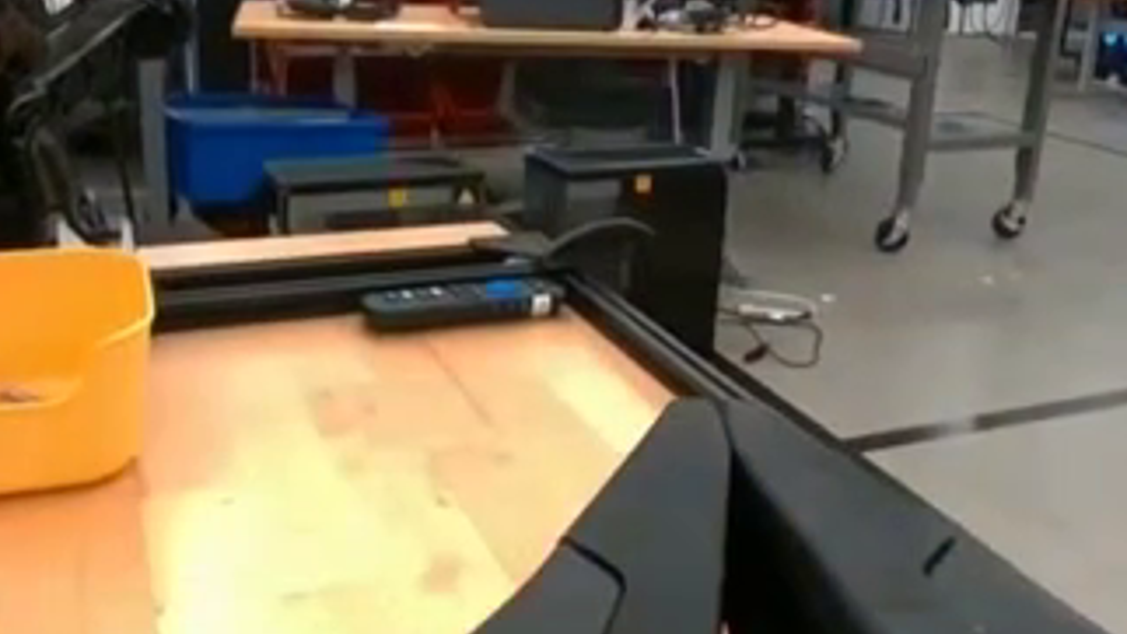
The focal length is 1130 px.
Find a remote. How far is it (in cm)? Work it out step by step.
Location: (516, 295)
Edge pixels: (365, 313), (560, 294)
Span in pixels = √((560 − 365)² + (313 − 294)²) = 196 px
True span ≈ 13.3 cm
Distance from the camera = focal length × true span ÷ span in pixels = 1130 × 13.3 ÷ 196 = 76.7 cm
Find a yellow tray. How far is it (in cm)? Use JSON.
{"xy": [26, 324], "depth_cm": 61.5}
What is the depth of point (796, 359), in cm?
297.1
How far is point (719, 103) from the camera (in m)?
3.667
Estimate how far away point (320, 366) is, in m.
0.681
